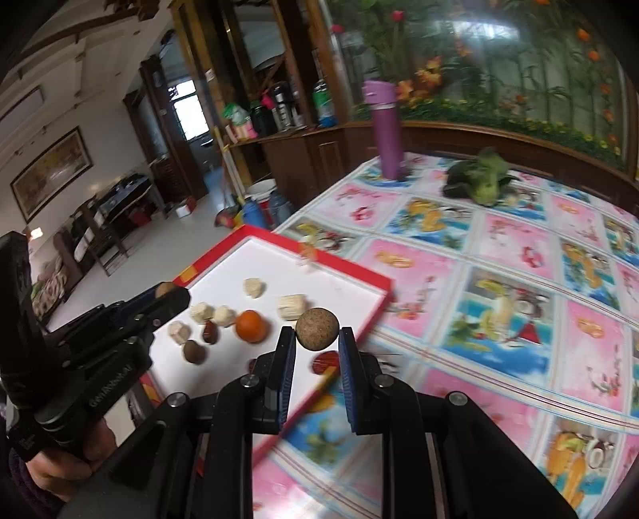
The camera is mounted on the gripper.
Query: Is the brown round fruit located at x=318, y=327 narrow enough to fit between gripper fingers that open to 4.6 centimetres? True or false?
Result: true
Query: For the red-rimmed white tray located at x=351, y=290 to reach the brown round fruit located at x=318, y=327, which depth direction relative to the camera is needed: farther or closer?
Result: closer
